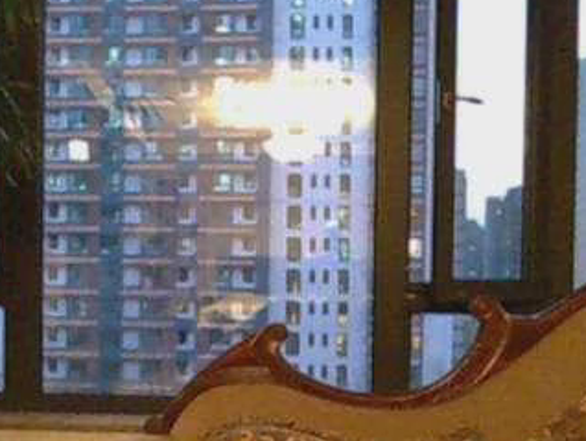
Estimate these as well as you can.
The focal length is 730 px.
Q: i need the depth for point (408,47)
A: roughly 8 ft
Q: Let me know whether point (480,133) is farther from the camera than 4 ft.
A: yes
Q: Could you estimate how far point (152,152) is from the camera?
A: roughly 8 ft
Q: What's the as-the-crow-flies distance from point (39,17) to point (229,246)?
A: roughly 3 ft
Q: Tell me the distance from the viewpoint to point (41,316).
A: roughly 8 ft
